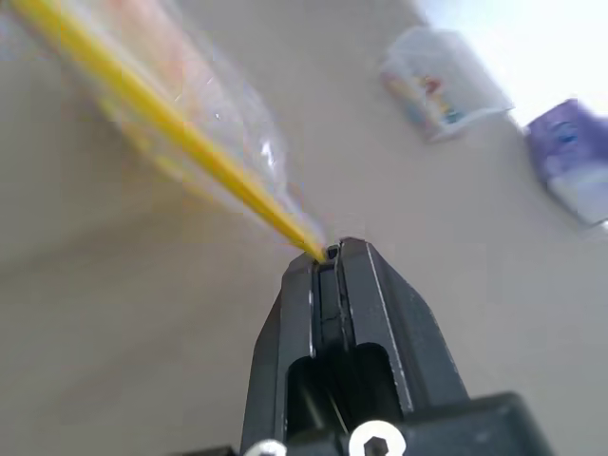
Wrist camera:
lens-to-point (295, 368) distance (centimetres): 6
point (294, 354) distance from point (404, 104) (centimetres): 36
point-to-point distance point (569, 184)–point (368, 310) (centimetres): 46
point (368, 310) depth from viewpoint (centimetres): 7
